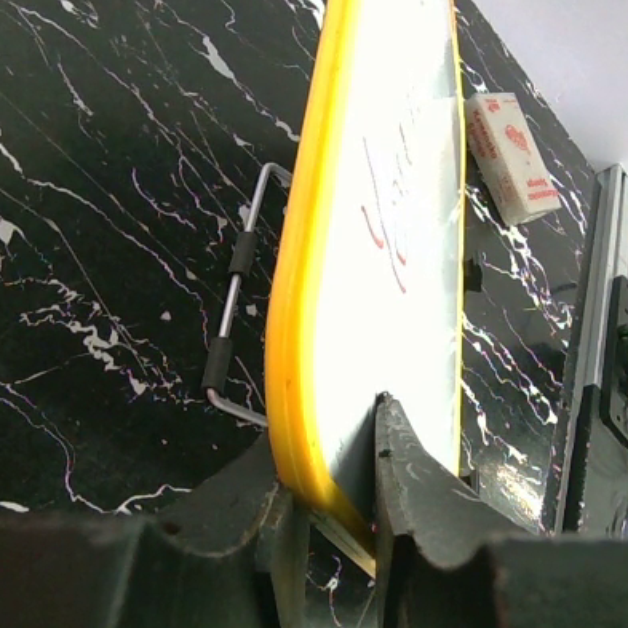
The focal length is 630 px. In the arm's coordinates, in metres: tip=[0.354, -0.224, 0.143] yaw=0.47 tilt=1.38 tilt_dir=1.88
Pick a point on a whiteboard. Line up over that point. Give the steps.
Whiteboard: pixel (365, 317)
Where the gripper would land: (116, 499)
Gap right in the image ≈ -0.013 m (measured parallel to the ground, though from here the point appears right of the landing spot)
Gap up in the image ≈ 0.012 m
Image right, in the arm's axes = (cos(yaw), sin(yaw)) = (cos(0.47), sin(0.47)) = (0.892, 0.453)
Image up, in the arm's axes = (-sin(yaw), cos(yaw)) = (-0.453, 0.892)
Move = gap right × image right + gap up × image up = -0.013 × (0.892, 0.453) + 0.012 × (-0.453, 0.892) = (-0.017, 0.005) m
New position = tip + move = (0.354, -0.224) + (-0.017, 0.005) = (0.337, -0.219) m
Distance to move = √((-0.017)² + 0.005²) = 0.018 m
Already lined up (within 0.02 m)? 0.018 < 0.02, so yes
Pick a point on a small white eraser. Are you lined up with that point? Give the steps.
Small white eraser: pixel (499, 138)
Where the gripper would land: (116, 499)
Gap right in the image ≈ 0.265 m
Gap up in the image ≈ 0.334 m
Image right, in the arm's axes = (cos(yaw), sin(yaw)) = (cos(0.47), sin(0.47)) = (0.892, 0.453)
Image up, in the arm's axes = (-sin(yaw), cos(yaw)) = (-0.453, 0.892)
Move = gap right × image right + gap up × image up = 0.265 × (0.892, 0.453) + 0.334 × (-0.453, 0.892) = (0.085, 0.418) m
New position = tip + move = (0.354, -0.224) + (0.085, 0.418) = (0.439, 0.194) m
Distance to move = √(0.085² + 0.418²) = 0.427 m
Lined up (within 0.02 m)? 0.427 ≥ 0.02, so no
